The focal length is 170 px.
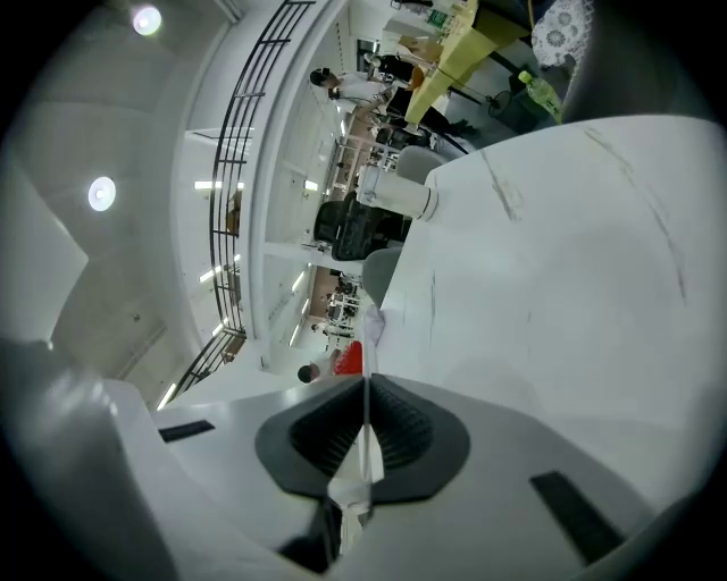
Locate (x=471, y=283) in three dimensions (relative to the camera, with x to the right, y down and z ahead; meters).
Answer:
(0.149, -0.011, 0.222)

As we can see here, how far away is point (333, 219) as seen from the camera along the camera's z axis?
108.8 cm

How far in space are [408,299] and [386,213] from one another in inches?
35.09

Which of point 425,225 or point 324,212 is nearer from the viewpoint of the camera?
point 425,225

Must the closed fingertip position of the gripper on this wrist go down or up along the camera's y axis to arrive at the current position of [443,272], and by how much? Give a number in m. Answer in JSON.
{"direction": "up", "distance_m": 0.086}

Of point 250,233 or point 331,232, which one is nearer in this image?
point 331,232

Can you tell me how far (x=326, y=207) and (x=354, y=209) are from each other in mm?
191

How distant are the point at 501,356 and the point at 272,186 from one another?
11.206ft

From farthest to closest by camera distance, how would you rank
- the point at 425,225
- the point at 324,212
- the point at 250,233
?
the point at 250,233
the point at 324,212
the point at 425,225

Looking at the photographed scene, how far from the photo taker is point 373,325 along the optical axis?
21.56 inches

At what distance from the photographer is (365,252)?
1.294 metres

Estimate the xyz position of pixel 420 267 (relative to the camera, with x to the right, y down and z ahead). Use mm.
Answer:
(130, -56, 400)

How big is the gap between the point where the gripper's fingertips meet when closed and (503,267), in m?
0.198

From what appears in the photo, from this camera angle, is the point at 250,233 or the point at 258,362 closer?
the point at 250,233

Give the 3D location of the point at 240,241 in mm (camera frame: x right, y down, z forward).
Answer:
(-2313, -908, 2669)

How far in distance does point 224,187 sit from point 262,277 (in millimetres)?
2004

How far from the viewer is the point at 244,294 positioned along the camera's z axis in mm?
3192

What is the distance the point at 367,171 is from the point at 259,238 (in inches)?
126.00

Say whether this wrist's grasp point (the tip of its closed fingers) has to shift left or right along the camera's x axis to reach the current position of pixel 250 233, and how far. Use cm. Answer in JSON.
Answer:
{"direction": "left", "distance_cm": 209.9}

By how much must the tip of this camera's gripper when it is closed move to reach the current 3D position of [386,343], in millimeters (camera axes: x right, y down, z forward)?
(67, 106, 396)

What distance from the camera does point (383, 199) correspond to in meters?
0.360

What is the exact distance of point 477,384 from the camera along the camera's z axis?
6.56 inches

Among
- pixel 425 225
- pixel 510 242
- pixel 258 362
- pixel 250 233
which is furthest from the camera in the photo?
pixel 258 362

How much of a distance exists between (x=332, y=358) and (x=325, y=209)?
1.424m

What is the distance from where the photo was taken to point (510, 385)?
12.7 cm

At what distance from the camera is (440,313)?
28.4cm

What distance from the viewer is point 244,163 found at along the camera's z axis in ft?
7.614
